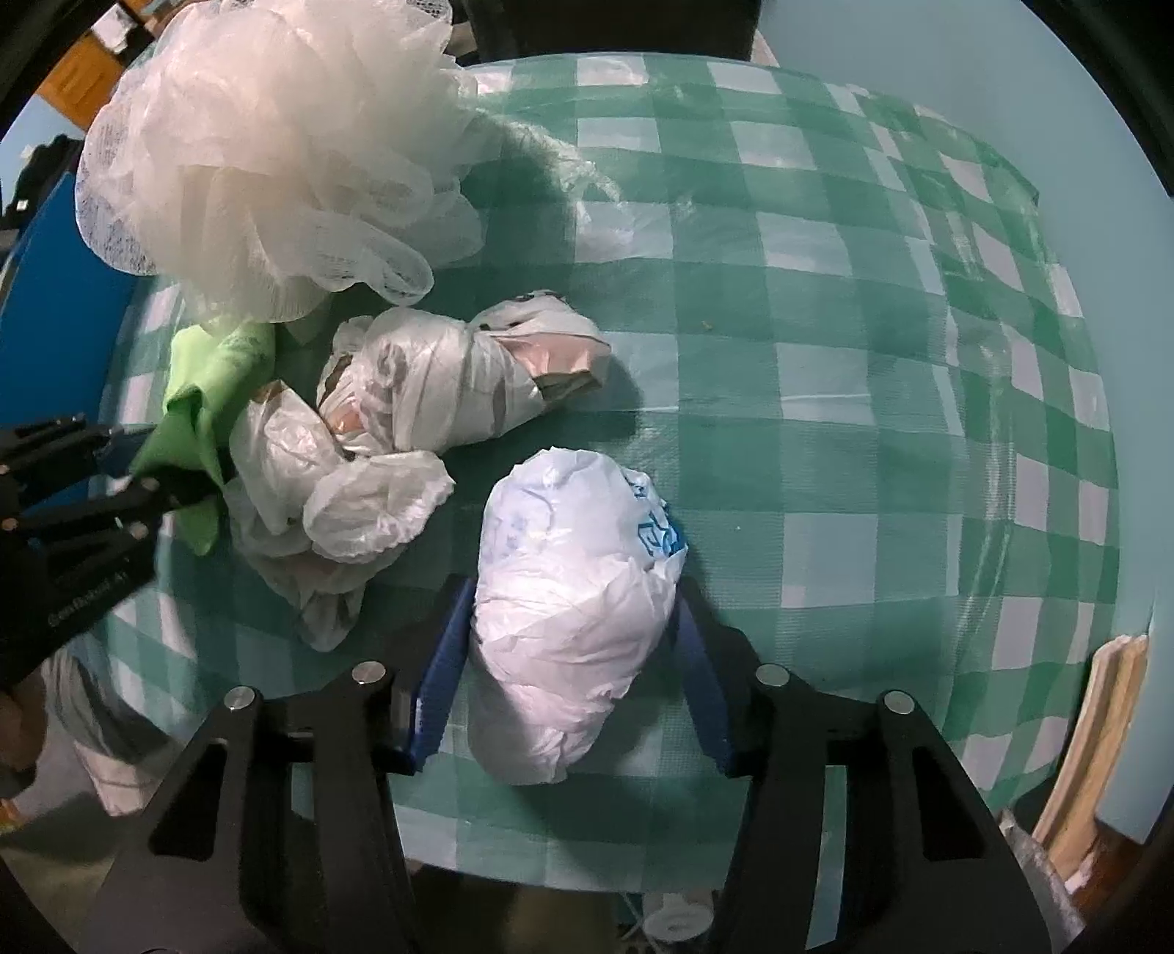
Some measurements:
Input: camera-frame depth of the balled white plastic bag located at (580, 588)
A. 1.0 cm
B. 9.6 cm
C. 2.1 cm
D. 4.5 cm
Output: B
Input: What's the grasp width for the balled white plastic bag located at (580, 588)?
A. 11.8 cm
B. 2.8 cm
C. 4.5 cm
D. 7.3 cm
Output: C
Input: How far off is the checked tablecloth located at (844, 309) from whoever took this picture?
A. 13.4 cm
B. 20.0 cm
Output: A
